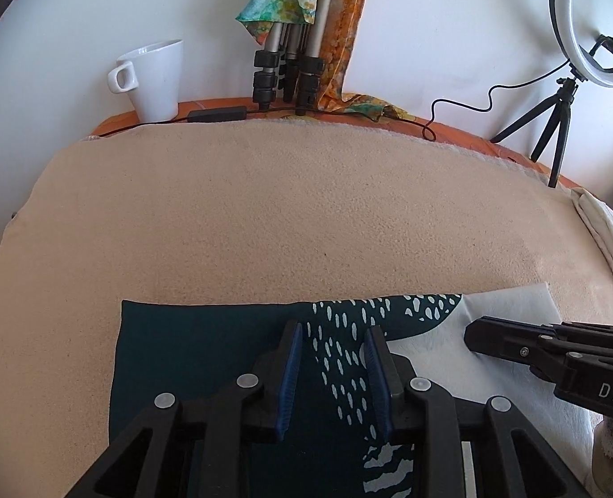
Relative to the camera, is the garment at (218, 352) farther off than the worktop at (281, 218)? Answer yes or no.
no
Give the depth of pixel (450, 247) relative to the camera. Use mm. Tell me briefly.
Pixel (450, 247) lies at roughly 171 mm from the camera.
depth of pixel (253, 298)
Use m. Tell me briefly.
From where the picture was taken, pixel (253, 298) is about 0.135 m away.
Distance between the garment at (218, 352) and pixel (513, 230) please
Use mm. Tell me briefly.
The vector from the garment at (218, 352) to pixel (513, 230) has a length of 251 mm.
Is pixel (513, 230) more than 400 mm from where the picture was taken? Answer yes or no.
no
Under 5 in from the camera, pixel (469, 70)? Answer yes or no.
no
